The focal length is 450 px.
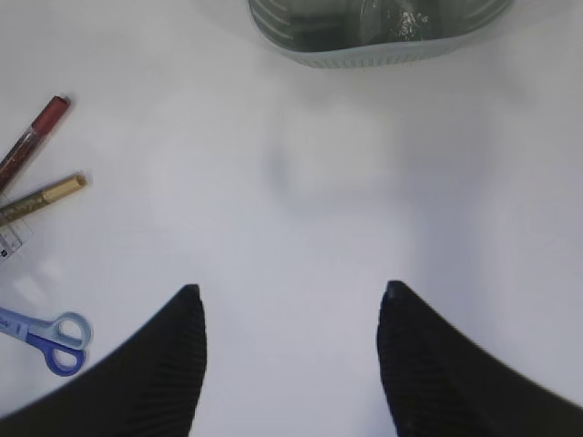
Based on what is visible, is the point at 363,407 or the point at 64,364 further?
the point at 64,364

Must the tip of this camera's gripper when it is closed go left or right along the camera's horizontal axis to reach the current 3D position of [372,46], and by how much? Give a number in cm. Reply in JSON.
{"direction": "right", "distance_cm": 4.3}

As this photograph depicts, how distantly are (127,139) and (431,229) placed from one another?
0.250 metres

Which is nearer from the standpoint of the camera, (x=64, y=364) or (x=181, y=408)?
(x=181, y=408)

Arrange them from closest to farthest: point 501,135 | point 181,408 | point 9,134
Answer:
point 181,408 → point 501,135 → point 9,134

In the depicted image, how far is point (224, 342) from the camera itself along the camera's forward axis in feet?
1.190

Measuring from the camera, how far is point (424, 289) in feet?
1.095

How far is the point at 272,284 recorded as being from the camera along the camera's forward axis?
1.157 feet

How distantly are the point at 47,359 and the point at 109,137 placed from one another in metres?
0.196

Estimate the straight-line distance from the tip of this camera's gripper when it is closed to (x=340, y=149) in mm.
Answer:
228

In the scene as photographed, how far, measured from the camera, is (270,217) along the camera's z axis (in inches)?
13.76

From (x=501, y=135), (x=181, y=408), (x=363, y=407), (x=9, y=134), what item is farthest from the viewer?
(x=9, y=134)

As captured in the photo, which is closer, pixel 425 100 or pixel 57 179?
pixel 425 100

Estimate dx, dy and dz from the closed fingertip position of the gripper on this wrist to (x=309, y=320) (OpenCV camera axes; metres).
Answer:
(0.014, 0.067, 0.228)

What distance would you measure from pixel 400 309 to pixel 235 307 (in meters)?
0.274

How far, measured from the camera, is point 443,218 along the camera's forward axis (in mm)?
328

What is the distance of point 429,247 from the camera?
1.086ft

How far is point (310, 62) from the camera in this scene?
274mm

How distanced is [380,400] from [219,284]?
6.01 inches

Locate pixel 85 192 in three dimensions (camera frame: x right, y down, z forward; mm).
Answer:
(-173, -8, 374)

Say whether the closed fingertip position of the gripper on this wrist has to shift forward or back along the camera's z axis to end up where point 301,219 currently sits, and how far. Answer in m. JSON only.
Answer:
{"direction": "forward", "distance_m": 0.224}

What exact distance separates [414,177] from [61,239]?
0.964 ft

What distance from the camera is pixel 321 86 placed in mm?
337

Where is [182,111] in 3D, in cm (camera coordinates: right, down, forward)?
(-8.8, -7.2, 35.6)

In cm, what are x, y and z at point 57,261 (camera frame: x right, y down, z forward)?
(-20.0, 5.1, 38.3)

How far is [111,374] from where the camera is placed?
76 millimetres

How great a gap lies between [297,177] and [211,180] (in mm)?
69
